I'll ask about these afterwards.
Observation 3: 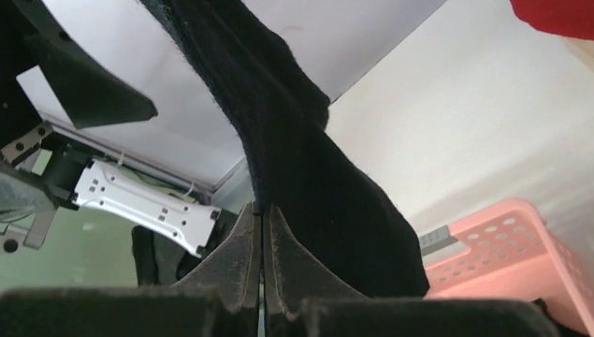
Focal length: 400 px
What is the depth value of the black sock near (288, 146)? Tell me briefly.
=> About 14.8 cm from the camera.
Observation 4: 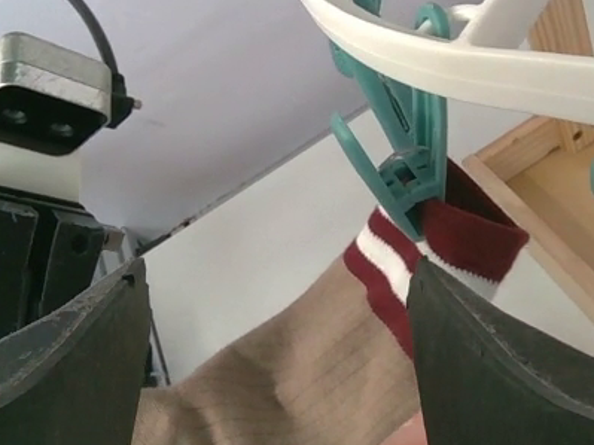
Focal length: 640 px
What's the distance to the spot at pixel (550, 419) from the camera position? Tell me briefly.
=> Depth: 7.2 cm.
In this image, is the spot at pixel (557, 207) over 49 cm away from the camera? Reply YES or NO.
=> YES
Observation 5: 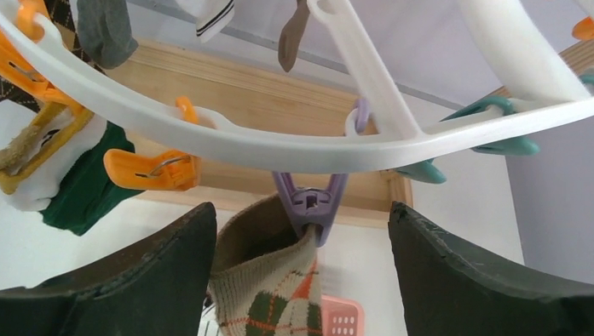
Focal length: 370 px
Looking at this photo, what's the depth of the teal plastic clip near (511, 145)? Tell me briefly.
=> Looks like 13.9 cm.
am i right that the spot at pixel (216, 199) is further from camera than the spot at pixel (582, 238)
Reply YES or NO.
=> NO
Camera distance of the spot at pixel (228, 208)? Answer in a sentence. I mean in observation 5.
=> The spot at pixel (228, 208) sits about 55.6 cm away.
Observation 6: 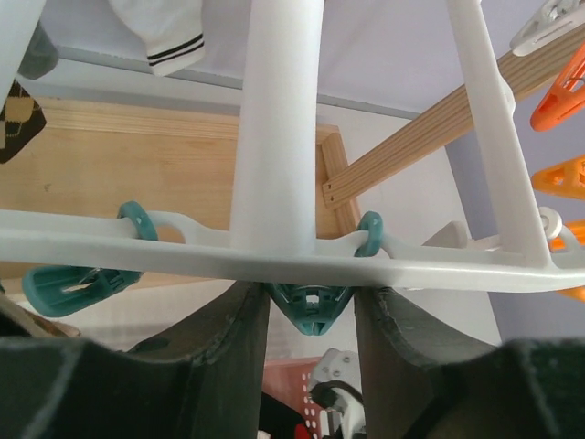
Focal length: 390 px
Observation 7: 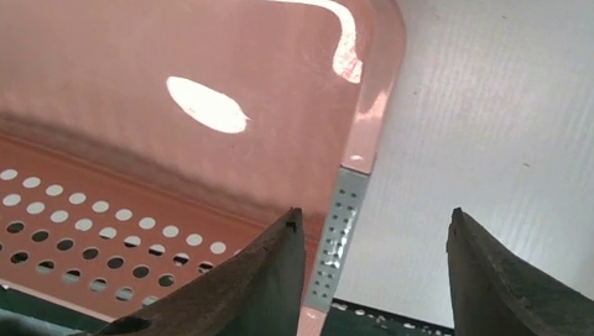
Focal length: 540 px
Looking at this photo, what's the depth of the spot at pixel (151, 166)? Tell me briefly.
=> 33.3 cm.
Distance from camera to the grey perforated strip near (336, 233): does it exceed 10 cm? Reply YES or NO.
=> YES
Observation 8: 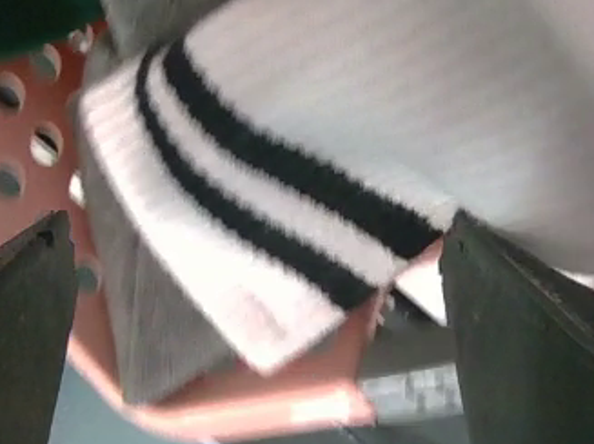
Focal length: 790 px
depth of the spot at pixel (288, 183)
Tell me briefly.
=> Around 13.9 cm.
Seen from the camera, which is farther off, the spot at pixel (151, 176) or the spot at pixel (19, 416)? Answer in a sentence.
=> The spot at pixel (151, 176) is further.
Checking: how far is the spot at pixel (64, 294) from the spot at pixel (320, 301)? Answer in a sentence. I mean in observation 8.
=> It comes to 5.0 cm.
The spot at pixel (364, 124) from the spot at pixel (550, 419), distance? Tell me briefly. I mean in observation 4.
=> Looks like 74.8 cm.
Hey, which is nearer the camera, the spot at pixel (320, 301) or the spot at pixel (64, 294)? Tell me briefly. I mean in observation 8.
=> Looks like the spot at pixel (64, 294).
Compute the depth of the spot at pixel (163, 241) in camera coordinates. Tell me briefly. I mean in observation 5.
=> Roughly 10.3 cm.
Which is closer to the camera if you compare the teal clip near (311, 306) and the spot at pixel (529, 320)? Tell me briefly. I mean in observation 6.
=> Going with the teal clip near (311, 306).
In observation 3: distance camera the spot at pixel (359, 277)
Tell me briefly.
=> About 17.6 cm from the camera.
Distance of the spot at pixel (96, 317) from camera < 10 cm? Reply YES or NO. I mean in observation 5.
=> YES
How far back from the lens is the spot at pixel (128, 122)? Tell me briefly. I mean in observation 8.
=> About 15.0 cm.
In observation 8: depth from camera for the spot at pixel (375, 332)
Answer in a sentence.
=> I'd say 16.2 cm.
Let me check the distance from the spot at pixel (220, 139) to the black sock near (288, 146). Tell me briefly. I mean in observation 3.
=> Around 68.3 cm, point to point.
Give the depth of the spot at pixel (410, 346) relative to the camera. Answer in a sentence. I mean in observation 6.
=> The spot at pixel (410, 346) sits about 6.9 cm away.
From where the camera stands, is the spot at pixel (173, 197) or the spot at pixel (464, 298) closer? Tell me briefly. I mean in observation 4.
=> The spot at pixel (464, 298), by the look of it.
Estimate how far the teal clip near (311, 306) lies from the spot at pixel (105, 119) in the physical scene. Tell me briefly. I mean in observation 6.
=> 52.6 cm
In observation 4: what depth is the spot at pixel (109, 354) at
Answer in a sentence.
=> It's about 11.2 cm away.
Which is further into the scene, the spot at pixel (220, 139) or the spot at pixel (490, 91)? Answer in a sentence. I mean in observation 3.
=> The spot at pixel (220, 139) lies farther out.
